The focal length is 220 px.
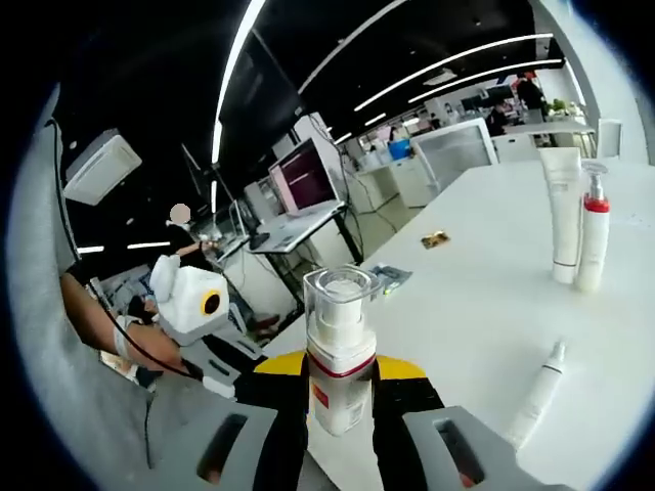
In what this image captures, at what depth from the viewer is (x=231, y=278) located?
1.53 metres

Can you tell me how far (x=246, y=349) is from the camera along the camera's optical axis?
0.20 meters

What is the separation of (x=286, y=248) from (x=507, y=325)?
0.51m

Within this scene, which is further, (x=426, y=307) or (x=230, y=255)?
(x=230, y=255)

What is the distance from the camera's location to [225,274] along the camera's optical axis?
150.5cm

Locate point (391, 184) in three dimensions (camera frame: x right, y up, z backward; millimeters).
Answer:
(917, 1308, -3717)

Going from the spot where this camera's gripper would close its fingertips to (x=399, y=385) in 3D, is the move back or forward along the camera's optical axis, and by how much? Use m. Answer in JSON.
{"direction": "back", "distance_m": 0.054}

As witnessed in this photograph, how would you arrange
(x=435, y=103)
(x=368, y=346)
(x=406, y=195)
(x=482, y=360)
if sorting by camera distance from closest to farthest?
(x=368, y=346)
(x=482, y=360)
(x=406, y=195)
(x=435, y=103)

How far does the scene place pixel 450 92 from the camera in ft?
11.42

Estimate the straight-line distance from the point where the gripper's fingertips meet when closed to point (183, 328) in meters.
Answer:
0.15

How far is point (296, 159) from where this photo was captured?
0.69 metres

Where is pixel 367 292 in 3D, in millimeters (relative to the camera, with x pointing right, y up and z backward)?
(10, -14, -82)

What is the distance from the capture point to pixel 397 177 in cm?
275.0

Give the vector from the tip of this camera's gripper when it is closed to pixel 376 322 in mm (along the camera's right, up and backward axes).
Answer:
(46, -53, -211)

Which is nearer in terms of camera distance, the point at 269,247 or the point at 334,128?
the point at 269,247

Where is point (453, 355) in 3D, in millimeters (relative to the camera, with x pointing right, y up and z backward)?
(135, -119, -215)

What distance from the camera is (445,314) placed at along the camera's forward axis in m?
0.28

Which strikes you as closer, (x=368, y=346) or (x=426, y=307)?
(x=368, y=346)

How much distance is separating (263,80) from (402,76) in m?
4.74

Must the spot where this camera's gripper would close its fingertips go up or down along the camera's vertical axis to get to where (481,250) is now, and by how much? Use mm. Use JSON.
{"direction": "up", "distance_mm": 68}

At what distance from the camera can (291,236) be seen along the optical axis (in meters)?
0.62

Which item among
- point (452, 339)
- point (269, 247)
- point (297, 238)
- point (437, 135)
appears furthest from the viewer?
point (437, 135)

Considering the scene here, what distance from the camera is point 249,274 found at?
1.57 m

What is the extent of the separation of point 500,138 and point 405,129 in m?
3.67

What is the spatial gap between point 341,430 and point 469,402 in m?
0.14

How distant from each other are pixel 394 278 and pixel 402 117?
19.212ft

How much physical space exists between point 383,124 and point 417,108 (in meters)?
1.03
